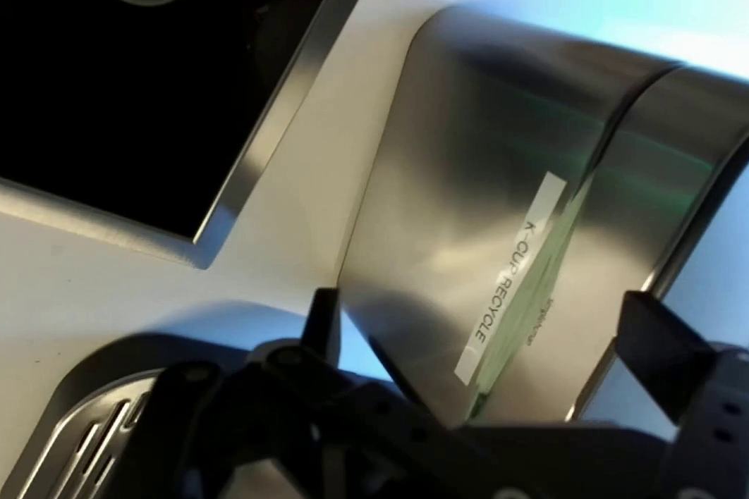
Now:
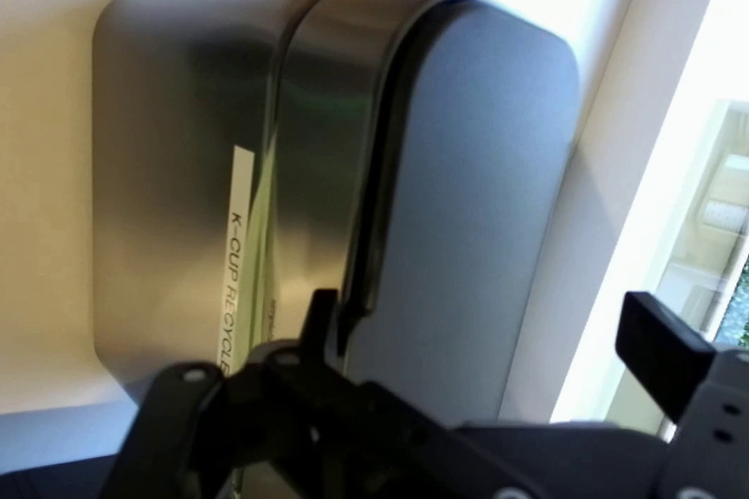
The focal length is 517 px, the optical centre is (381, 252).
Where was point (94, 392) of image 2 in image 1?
hidden
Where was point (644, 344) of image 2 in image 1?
on the gripper
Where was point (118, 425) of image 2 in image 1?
hidden
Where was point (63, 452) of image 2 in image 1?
hidden
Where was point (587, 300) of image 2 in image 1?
hidden
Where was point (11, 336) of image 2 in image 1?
[292, 252]
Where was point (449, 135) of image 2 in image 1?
out of view
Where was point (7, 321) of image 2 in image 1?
[294, 240]
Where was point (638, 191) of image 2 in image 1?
out of view
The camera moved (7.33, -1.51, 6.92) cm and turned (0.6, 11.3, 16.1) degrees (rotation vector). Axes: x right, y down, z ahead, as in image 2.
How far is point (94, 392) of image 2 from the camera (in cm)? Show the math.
Match in image 1: hidden, so can't triangulate
Estimated depth ≈ 33.5 cm
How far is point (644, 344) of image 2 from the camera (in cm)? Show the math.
Match in image 1: it moves with the camera, so can't triangulate
Estimated depth ≈ 14.3 cm
